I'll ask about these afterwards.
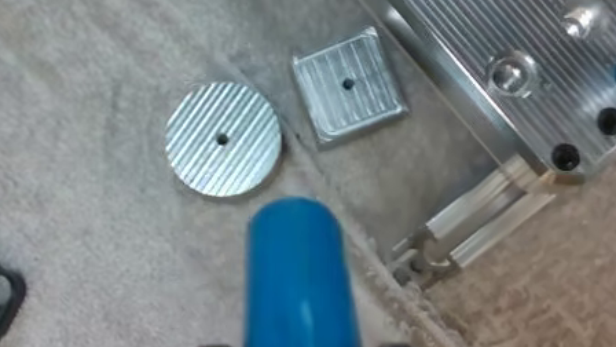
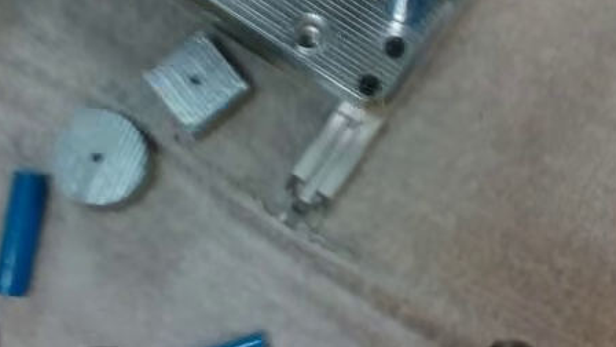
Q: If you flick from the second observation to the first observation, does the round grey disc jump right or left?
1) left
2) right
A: 2
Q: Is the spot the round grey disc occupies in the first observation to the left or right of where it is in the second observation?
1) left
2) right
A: 2
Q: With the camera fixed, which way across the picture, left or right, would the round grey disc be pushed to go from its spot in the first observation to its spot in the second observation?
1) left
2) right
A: 1
